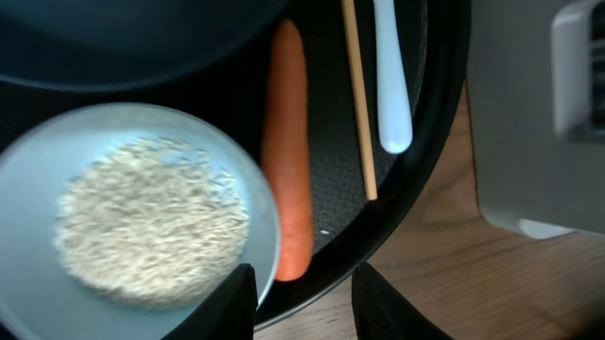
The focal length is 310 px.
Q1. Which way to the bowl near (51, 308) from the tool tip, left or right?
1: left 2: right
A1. 1

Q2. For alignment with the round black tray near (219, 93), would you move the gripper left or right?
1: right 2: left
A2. 2

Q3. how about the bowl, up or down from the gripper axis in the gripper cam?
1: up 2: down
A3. 2

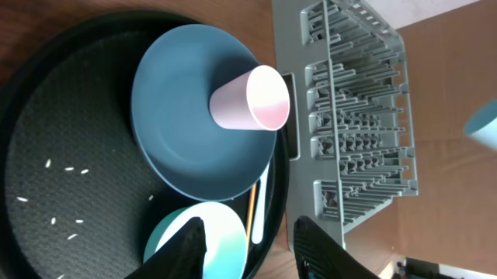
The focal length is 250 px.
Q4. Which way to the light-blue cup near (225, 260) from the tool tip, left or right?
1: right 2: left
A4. 2

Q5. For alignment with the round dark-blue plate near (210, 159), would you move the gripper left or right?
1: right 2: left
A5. 2

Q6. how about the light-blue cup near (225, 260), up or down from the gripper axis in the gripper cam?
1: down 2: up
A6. 1

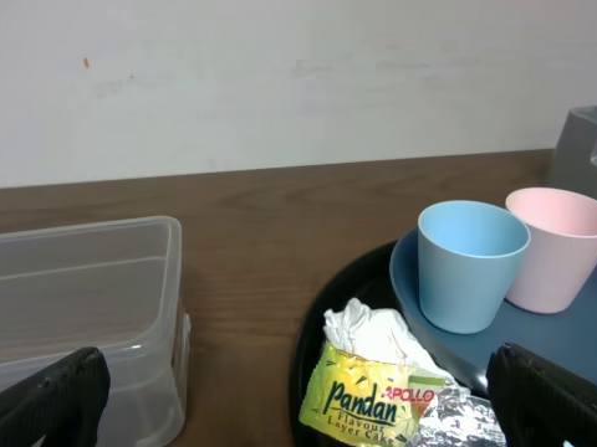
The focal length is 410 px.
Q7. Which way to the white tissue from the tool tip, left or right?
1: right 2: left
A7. 1

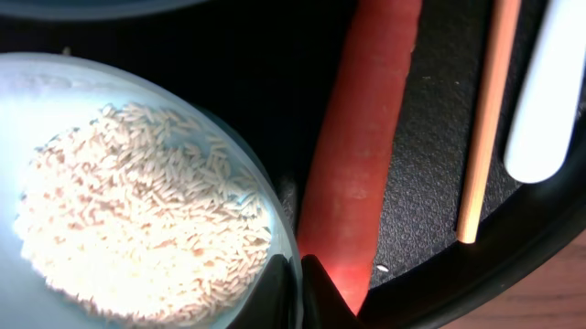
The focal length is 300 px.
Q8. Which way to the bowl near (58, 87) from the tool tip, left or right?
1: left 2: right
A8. 1

